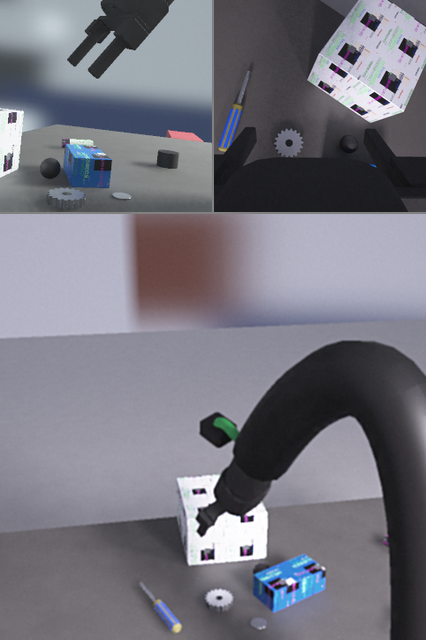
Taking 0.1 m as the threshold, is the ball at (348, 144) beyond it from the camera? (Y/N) Y
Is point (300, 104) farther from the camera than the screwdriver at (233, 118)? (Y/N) Y
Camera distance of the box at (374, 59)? 0.255 m
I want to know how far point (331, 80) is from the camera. 0.276 m
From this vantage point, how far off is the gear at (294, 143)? 0.278 m
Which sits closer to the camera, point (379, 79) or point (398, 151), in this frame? point (379, 79)
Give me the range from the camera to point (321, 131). 0.303 m
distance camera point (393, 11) 0.287 m
